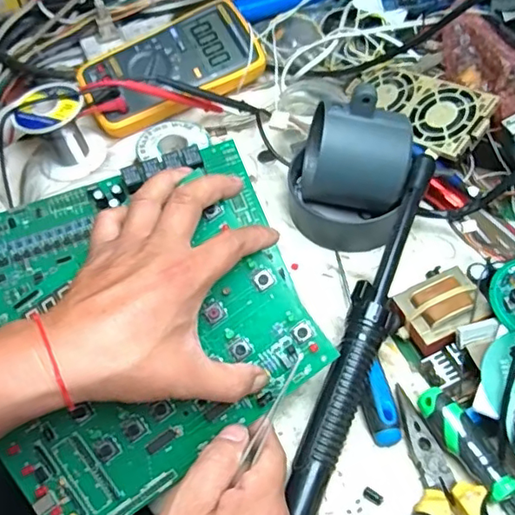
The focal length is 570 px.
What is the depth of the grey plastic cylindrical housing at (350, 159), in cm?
46.2
